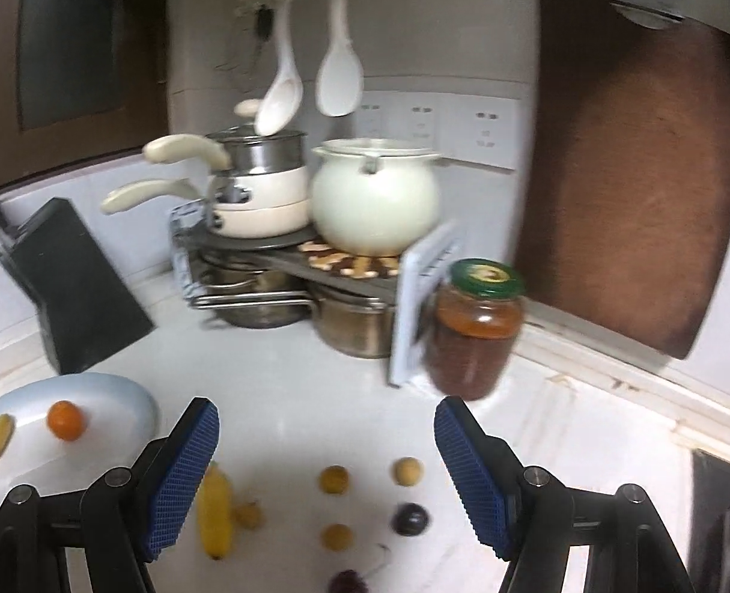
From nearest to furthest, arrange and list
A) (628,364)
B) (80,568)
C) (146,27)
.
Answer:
(80,568) < (628,364) < (146,27)

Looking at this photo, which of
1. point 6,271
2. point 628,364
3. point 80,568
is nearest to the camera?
point 80,568

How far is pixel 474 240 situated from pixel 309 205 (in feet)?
0.77

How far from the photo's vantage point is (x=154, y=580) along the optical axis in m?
0.19

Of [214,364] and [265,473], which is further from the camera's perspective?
[214,364]

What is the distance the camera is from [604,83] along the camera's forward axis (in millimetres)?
293

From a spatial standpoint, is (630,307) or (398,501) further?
(630,307)

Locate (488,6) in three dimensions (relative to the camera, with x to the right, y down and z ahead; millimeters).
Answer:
(168, -364, 343)

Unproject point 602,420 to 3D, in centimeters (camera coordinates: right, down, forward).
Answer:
(30.5, 15.2, 37.9)

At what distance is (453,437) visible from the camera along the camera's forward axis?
0.10 meters

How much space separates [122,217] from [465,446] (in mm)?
601

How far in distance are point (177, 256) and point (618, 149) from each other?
630 millimetres

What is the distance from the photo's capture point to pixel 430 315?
0.41 metres

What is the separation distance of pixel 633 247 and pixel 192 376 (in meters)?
0.56

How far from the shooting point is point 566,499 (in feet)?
0.21

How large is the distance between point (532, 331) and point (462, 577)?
34.3cm

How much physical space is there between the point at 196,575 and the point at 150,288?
0.49 meters

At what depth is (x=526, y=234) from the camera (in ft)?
1.38

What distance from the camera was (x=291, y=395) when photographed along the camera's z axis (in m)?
0.41

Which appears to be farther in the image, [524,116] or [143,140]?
[143,140]

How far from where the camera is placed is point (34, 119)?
0.35 meters

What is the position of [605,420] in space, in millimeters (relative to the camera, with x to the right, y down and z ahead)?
(310, 153, 378)

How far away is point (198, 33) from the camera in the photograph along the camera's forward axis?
0.47 metres
